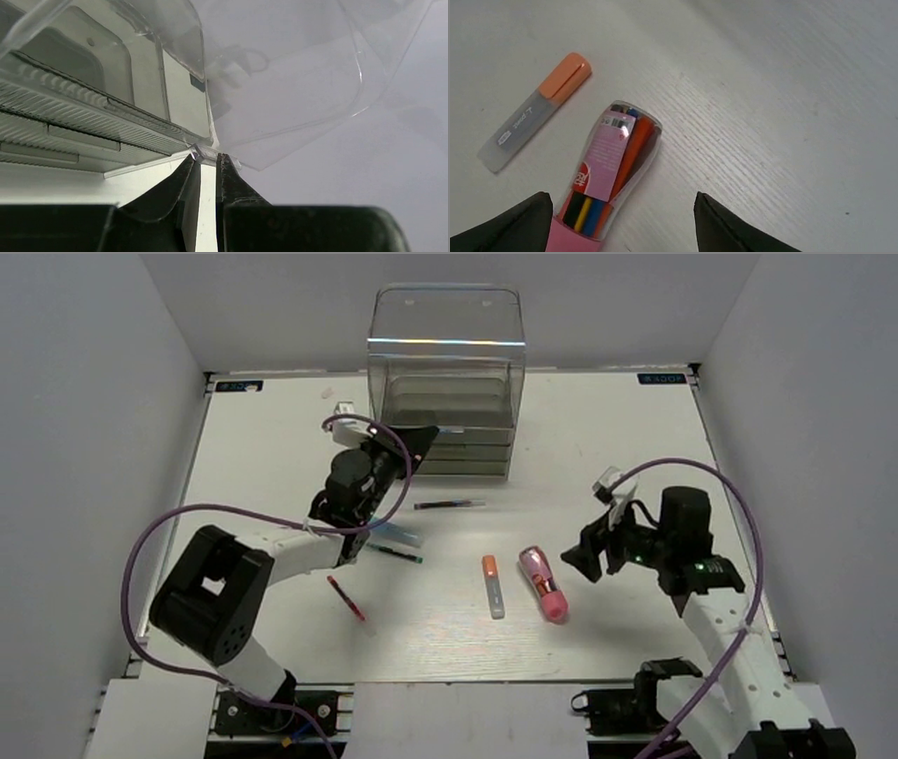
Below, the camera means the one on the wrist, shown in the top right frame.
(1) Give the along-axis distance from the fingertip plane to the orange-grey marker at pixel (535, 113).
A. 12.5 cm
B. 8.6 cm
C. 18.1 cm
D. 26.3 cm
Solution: A. 12.5 cm
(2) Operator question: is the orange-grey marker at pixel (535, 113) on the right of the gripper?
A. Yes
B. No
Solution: B. No
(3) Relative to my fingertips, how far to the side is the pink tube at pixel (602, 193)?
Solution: left 1.7 cm
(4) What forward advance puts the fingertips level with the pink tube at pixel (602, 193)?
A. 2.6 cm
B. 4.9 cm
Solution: B. 4.9 cm
